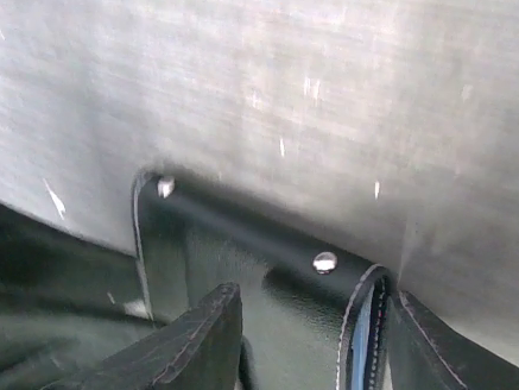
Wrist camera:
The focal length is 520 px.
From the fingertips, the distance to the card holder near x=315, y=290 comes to 0.3 cm.
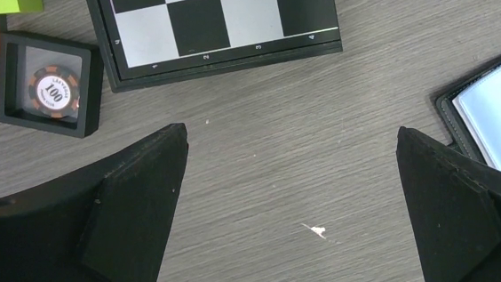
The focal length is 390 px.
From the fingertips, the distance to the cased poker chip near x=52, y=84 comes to 23.3 cm.
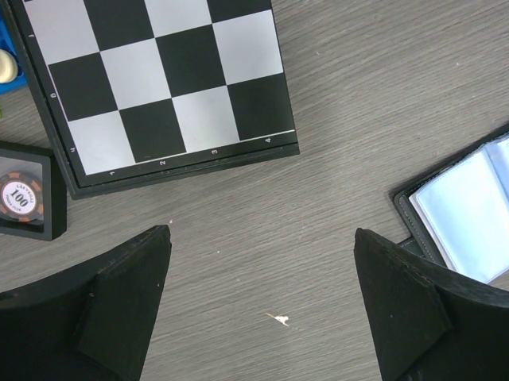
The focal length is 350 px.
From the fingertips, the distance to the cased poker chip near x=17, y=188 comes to 22.5 cm.
